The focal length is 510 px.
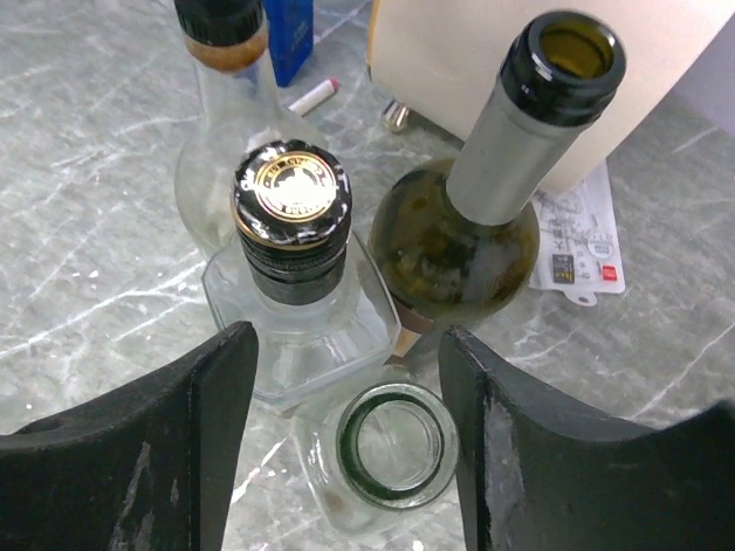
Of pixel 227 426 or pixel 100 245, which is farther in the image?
pixel 100 245

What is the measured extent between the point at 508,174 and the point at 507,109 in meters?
0.03

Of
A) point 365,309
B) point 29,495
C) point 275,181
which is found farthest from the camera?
point 365,309

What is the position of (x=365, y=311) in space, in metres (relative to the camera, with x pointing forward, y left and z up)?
(0.191, 0.001, -0.014)

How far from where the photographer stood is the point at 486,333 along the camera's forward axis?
15.76 inches

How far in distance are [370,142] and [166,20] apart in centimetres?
22.9

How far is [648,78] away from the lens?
0.26 metres

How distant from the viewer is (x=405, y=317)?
0.23m

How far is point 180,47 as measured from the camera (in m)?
0.47

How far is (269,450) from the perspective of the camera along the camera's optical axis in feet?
1.17

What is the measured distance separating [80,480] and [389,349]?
14.7 cm

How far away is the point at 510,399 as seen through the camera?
0.282ft

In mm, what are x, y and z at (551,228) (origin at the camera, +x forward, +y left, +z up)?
(433, -157, 40)

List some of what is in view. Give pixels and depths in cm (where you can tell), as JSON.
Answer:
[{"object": "black-and-gold cap", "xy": [293, 206], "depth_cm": 11.4}, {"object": "paper tag", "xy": [576, 247], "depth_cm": 42.9}, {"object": "small clear glass bottle", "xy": [395, 445]}]

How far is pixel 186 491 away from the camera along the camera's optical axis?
0.315 feet

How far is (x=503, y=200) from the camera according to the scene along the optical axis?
0.17m

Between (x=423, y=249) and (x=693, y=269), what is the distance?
0.35 metres
